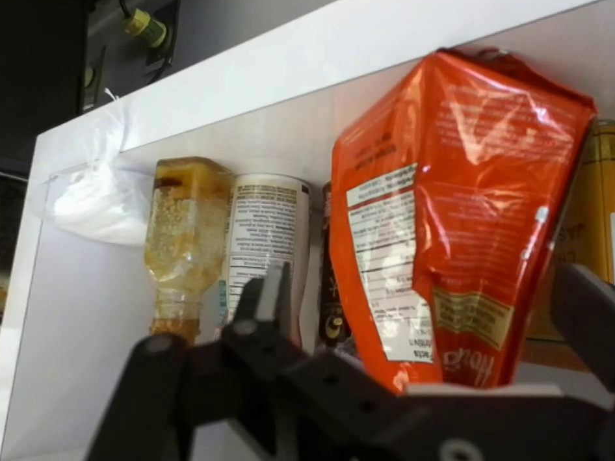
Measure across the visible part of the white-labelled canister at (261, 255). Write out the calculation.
Actual size ≈ 5.6 cm
Edge pixels: (226, 252), (308, 261)
Apparent size = √((308 − 226)² + (261 − 252)²) = 82 px
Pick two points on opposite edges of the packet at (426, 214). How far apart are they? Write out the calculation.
Actual size ≈ 9.1 cm
Edge pixels: (333, 185), (550, 253)
Apparent size = √((550 − 333)² + (253 − 185)²) = 227 px
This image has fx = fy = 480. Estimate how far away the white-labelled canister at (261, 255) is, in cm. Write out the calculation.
Distance = focal length × actual size / apparent size = 480 × 5.6 / 82 = 32.8 cm
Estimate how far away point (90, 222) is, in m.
0.339
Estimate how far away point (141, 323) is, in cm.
39.6
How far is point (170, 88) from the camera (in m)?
0.281
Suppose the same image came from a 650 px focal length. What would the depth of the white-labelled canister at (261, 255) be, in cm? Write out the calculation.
Distance = focal length × actual size / apparent size = 650 × 5.6 / 82 = 44.4 cm
